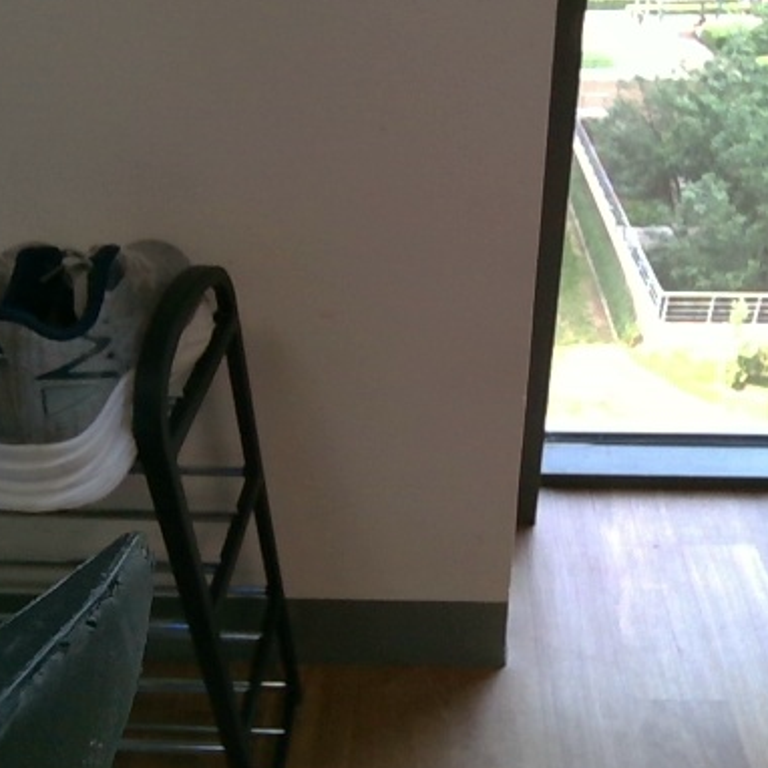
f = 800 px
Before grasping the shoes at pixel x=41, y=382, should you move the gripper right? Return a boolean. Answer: false
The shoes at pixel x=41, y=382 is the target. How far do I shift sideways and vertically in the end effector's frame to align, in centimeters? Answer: left 21.0 cm, down 14.2 cm
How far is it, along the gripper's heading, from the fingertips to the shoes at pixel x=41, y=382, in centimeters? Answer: 28.9 cm
